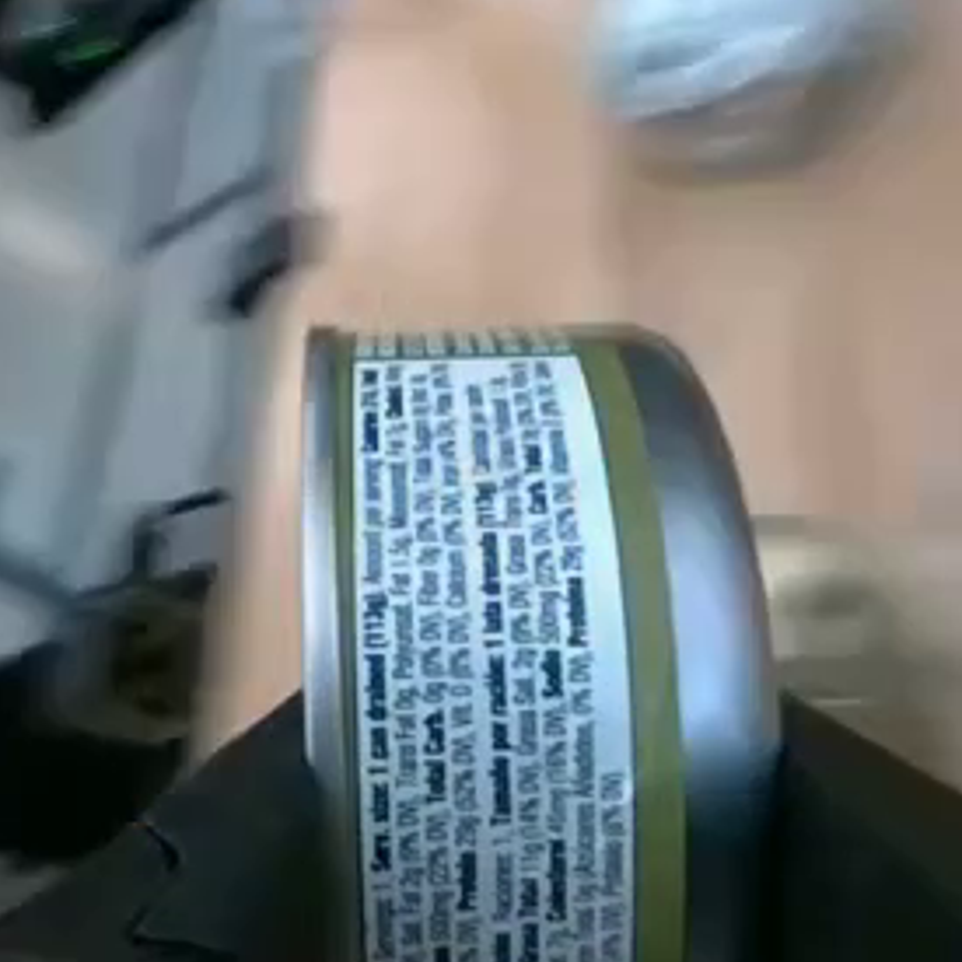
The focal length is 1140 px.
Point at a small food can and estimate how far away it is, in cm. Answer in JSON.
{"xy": [498, 722], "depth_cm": 8.3}
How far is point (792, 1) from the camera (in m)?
0.28
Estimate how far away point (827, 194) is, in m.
0.29
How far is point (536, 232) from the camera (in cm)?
36.8
